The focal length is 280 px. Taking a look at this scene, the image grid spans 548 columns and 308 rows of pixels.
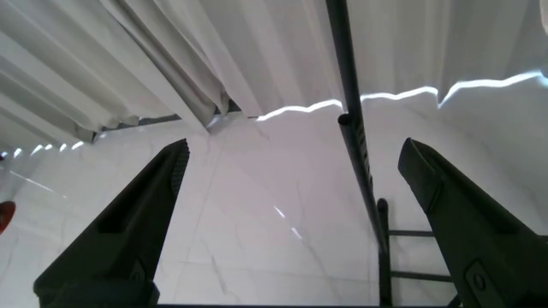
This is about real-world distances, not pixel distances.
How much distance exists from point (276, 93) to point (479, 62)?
0.893m

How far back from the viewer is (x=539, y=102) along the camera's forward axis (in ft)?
3.418

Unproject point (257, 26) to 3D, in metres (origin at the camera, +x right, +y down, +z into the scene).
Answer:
(-0.064, -0.543, 1.128)

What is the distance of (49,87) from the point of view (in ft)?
5.322

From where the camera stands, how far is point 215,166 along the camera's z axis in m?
1.489

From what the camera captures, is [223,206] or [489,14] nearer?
[489,14]

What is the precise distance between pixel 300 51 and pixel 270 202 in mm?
681

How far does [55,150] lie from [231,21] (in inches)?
77.87

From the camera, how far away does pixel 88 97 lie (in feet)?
5.629

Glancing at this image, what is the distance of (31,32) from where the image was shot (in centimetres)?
135.0

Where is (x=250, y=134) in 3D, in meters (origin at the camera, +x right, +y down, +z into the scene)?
(-0.121, -0.124, 1.499)

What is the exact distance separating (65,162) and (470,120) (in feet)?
8.376

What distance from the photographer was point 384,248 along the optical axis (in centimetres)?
92.8

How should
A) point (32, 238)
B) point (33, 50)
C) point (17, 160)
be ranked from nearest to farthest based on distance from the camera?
1. point (33, 50)
2. point (32, 238)
3. point (17, 160)

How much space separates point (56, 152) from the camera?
216.7 cm

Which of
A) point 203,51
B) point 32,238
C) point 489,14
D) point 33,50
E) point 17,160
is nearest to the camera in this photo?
point 489,14

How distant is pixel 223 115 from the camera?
1.649 m

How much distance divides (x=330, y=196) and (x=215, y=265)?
581mm

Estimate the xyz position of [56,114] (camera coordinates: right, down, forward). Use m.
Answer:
(-1.512, -0.308, 1.902)

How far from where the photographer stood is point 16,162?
2331 mm

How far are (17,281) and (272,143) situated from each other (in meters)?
1.725

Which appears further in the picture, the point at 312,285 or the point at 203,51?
the point at 203,51

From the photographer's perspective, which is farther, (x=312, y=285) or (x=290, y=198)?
(x=290, y=198)
